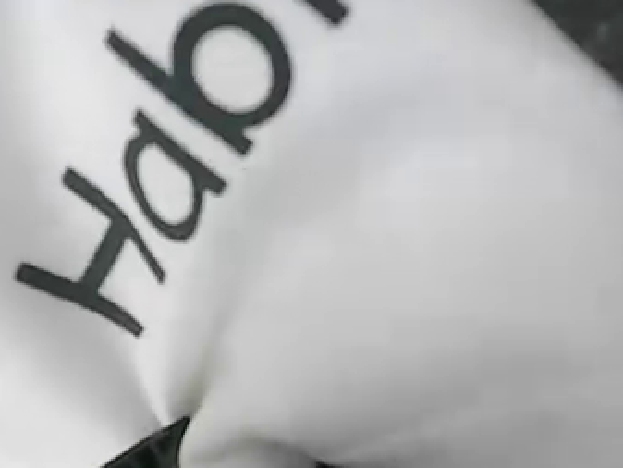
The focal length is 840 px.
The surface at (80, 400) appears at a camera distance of 14 cm.
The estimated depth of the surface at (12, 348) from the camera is 14 cm.
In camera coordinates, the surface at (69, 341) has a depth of 14 cm.
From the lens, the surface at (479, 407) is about 13 cm away.
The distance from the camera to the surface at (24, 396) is 14 cm.
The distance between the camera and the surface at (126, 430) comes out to 14 cm.
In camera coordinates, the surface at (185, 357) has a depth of 13 cm.
